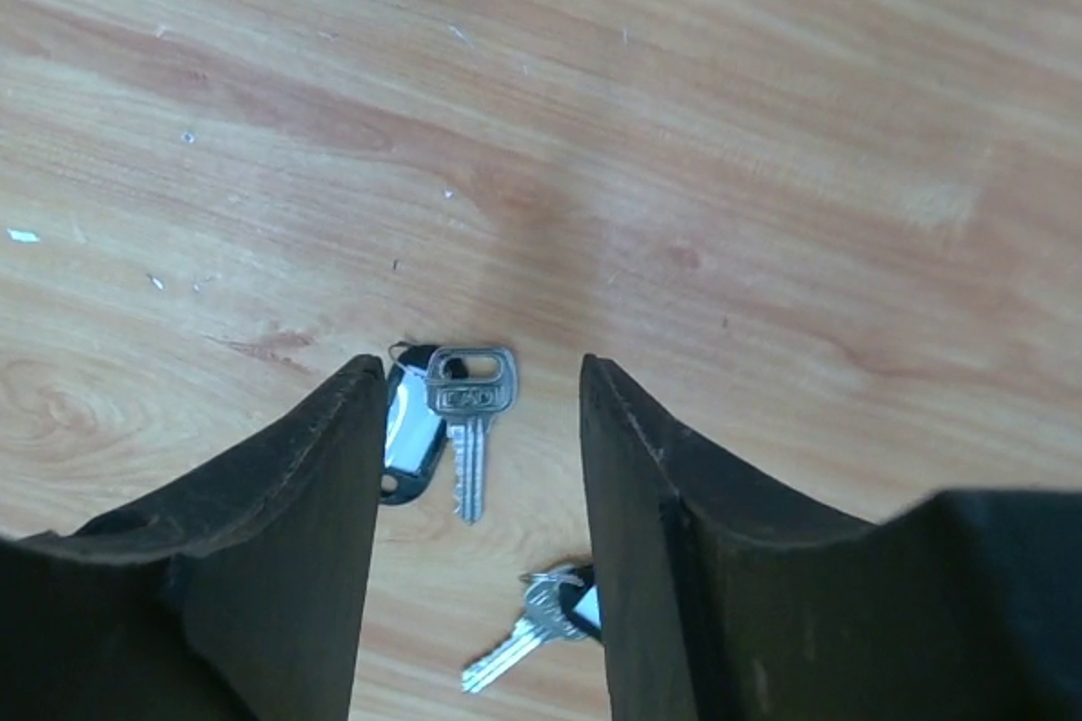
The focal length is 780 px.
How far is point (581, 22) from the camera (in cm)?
19.3
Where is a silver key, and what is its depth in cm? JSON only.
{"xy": [471, 398], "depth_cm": 21.2}
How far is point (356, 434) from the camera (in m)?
0.122
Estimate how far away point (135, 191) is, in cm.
20.5
